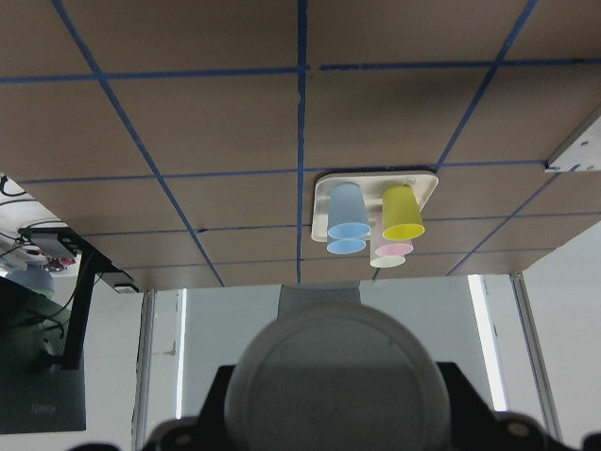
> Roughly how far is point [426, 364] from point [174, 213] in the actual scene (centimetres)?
approx. 78.6 cm
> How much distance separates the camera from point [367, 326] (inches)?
approx. 5.2 in
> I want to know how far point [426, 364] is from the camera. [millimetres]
approx. 128 mm
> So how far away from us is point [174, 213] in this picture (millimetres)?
approx. 859 mm
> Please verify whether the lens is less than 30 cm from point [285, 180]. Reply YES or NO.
NO
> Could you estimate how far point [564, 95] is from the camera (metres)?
approx. 0.591 m
